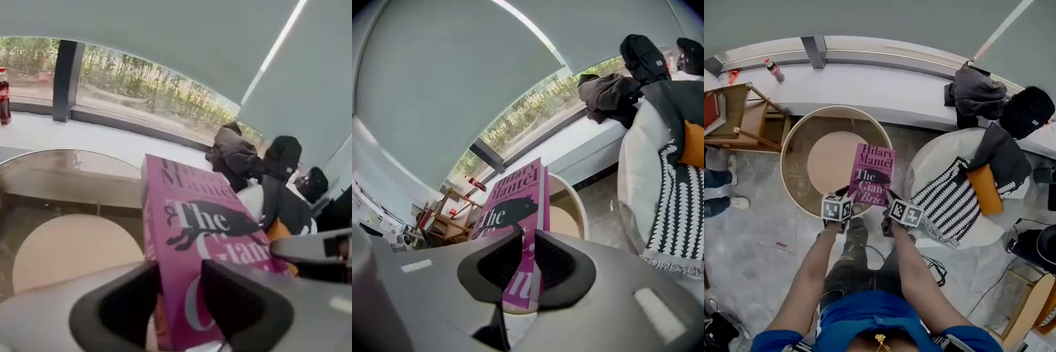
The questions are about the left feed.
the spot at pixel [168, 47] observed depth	495 millimetres
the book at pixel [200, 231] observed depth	128 millimetres
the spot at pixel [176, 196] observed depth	144 millimetres
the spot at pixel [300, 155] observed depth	975 millimetres
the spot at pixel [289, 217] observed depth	748 millimetres
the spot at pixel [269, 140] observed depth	992 millimetres
